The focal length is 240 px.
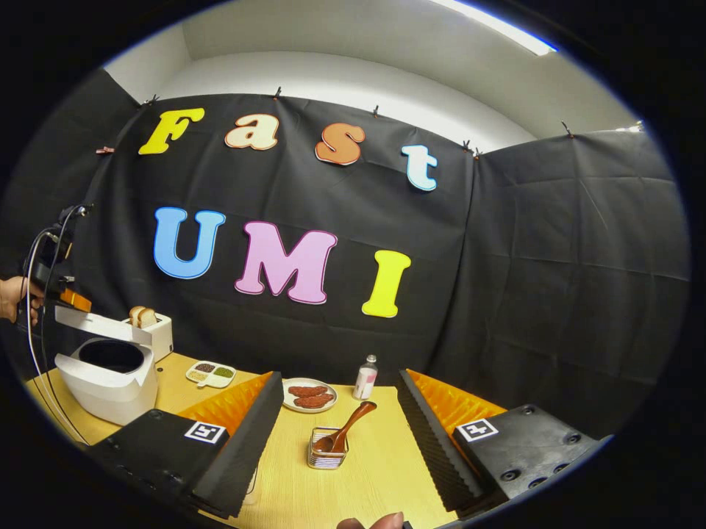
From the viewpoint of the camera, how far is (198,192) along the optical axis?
756 millimetres

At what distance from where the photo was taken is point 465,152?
1.15 m

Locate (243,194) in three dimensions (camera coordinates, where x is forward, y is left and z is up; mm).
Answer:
(819, 427, 317)

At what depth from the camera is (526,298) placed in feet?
2.38

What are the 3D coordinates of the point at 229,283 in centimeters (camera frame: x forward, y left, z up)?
(81.2, 46.9, -8.2)

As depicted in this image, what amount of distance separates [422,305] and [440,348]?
259 mm

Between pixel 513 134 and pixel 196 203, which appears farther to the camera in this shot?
pixel 513 134

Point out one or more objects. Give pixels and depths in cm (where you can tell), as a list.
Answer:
- wire chopstick holder [327, 458]
- toaster [154, 332]: 53.7 cm
- white rice cooker [105, 386]
- wooden table [376, 477]
- wooden spoon [350, 425]
- small bottle [366, 377]: 66.2 cm

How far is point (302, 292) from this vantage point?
0.88 m

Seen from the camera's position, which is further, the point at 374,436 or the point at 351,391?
the point at 351,391

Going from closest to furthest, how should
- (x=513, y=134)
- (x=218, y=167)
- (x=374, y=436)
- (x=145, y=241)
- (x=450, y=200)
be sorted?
(x=374, y=436)
(x=145, y=241)
(x=218, y=167)
(x=450, y=200)
(x=513, y=134)

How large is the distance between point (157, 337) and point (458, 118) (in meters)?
2.10

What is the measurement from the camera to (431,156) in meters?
1.07

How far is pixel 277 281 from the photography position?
0.86 m

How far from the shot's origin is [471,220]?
1.09 metres

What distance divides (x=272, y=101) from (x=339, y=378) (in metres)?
1.50

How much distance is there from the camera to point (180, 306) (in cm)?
74.2

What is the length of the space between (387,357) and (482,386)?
1.481 ft
